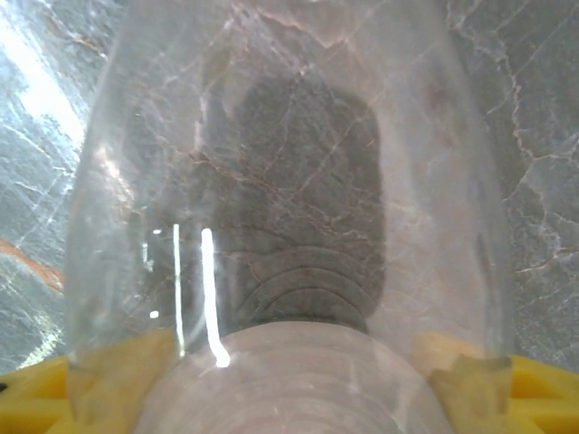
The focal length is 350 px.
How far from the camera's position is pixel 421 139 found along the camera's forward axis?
8.5 centimetres

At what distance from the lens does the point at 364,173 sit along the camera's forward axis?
88mm

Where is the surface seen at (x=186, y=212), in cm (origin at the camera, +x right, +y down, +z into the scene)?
(-2.7, 0.0, 8.9)

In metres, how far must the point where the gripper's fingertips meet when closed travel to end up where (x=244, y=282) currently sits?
0.022

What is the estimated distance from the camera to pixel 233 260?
0.314 feet

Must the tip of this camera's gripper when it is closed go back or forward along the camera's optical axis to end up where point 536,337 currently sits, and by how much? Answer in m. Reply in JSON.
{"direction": "forward", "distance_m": 0.021}

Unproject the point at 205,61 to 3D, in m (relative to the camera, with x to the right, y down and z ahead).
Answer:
(-0.019, -0.033, 0.075)

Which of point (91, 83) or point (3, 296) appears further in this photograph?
point (3, 296)

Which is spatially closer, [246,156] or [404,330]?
[246,156]

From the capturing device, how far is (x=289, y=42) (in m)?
0.074

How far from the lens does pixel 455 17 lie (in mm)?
74

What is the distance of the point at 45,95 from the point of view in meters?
0.076

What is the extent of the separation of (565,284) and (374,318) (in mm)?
58

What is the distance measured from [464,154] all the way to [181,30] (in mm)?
71

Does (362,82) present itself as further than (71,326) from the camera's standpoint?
No

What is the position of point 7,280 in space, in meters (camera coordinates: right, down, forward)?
(-0.077, 0.018, 0.095)

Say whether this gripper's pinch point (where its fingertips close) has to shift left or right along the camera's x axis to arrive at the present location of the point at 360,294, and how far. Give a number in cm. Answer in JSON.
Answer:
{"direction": "right", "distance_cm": 1.9}

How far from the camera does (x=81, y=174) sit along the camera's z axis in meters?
0.084

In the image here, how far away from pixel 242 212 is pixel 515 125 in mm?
70

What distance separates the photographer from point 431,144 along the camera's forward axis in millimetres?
85

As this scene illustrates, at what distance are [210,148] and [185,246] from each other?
2.7cm

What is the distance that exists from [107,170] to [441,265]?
91 millimetres

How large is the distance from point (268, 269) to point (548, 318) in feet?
0.297

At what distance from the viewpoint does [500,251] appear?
9.9cm

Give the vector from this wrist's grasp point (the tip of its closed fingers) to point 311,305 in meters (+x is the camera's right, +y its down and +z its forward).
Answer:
(0.005, -0.009, 0.010)
